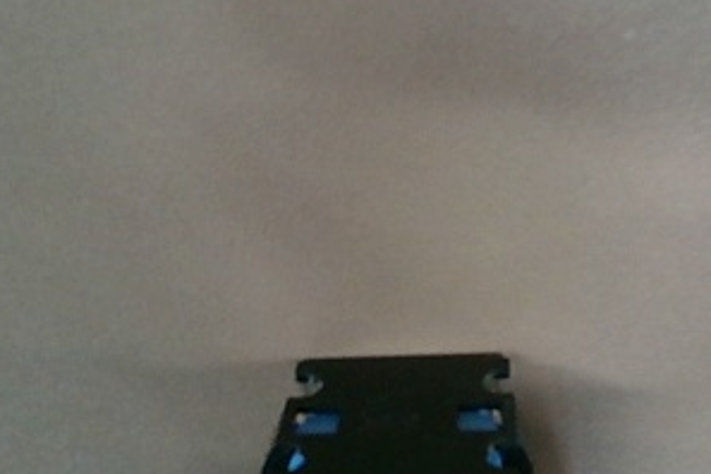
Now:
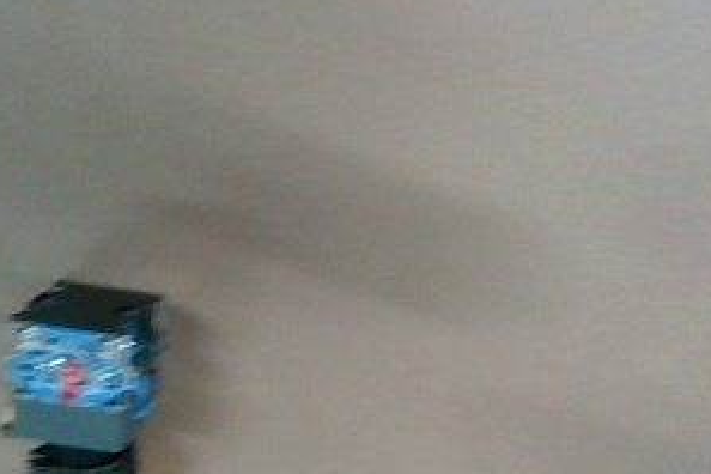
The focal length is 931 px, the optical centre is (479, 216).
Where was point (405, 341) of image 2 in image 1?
[283, 328]
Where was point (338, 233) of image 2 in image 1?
[63, 139]
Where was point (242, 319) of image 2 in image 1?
out of view
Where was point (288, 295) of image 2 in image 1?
[12, 293]
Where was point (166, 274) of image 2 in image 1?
out of view
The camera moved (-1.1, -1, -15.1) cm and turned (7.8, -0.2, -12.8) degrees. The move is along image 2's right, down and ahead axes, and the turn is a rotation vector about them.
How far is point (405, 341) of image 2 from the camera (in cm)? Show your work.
Match in image 1: (283, 328)
Lens distortion: small
With the camera's turn undone = (283, 328) rotated by (-7.8, 0.2, 12.8) degrees = (247, 411)
Shift in x = 247 - 405 = -158 px
Pixels from centre = 247 - 479 = -232 px
Depth = (focal length · move right - pixels from centre · move ahead) / shift = (931 · (-1.1) - (-232) · (-15.1)) / (-158) = (-1024.1 - 3503.2) / (-158) = -4527.3 / (-158) = 28.7 cm
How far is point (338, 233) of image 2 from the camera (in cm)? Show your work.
Match in image 1: (63, 139)
Lens distortion: small
With the camera's turn undone = (63, 139) rotated by (-7.8, 0.2, 12.8) degrees = (84, 176)
Shift in x = 84 - 338 = -254 px
Pixels from centre = 84 - 479 = -395 px
Depth = (focal length · move right - pixels from centre · move ahead) / shift = (931 · (-1.1) - (-395) · (-15.1)) / (-254) = (-1024.1 - 5964.5) / (-254) = -6988.6 / (-254) = 27.5 cm
